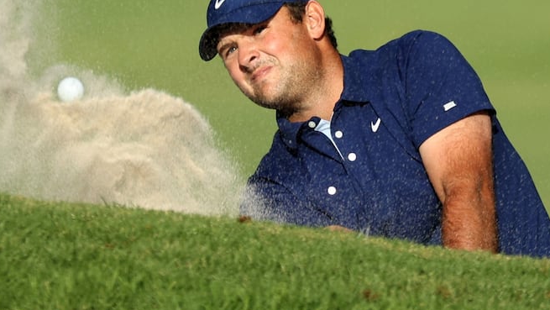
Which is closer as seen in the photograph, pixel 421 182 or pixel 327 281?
pixel 327 281

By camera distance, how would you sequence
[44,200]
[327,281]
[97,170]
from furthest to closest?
[97,170]
[44,200]
[327,281]

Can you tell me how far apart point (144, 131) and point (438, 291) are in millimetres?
11600

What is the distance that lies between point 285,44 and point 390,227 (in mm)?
1211

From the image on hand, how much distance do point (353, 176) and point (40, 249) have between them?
12.7ft

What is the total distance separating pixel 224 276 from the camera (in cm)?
876

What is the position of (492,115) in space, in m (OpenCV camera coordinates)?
(1.17, -0.21, 12.54)

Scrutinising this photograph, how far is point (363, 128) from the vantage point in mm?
12872

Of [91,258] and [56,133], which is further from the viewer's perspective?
[56,133]

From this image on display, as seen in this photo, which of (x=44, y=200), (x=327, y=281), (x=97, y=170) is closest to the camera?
(x=327, y=281)

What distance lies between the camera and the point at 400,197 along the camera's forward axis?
12461 millimetres

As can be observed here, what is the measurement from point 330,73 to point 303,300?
17.2 ft

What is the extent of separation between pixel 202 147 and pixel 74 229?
364 inches

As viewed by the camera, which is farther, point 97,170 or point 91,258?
point 97,170

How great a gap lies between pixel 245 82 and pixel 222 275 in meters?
4.33

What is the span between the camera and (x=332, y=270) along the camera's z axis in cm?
918

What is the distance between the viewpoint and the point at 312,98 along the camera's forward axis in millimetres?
13220

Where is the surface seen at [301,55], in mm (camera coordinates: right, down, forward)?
(146, -560, 13055)

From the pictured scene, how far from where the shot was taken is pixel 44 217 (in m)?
10.3

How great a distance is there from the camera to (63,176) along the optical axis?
18657mm

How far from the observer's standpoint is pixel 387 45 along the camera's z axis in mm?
13302

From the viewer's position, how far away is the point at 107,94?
68.1 ft

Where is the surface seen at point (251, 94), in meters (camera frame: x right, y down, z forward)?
(-0.13, -0.34, 13.15)
